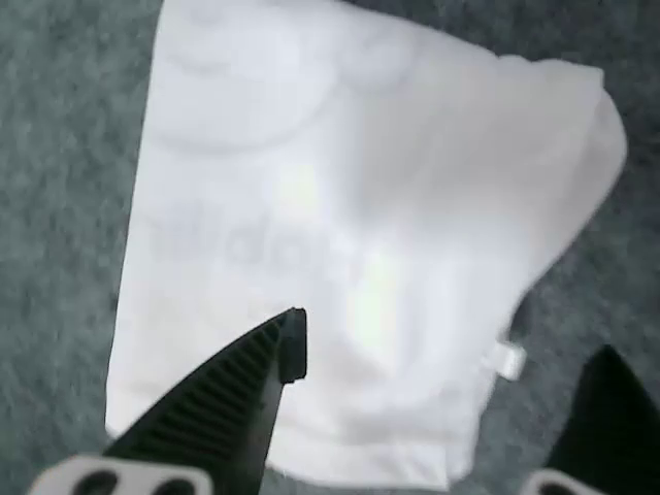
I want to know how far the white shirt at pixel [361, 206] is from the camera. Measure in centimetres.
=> ~17.9cm.
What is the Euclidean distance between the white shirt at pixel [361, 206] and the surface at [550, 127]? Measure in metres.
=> ~0.073m.
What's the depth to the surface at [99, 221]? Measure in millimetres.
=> ~190mm.
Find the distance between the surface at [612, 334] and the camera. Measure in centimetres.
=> ~18.4cm.
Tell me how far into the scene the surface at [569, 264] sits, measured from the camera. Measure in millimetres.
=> ~178mm.
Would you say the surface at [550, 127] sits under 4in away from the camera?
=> No.
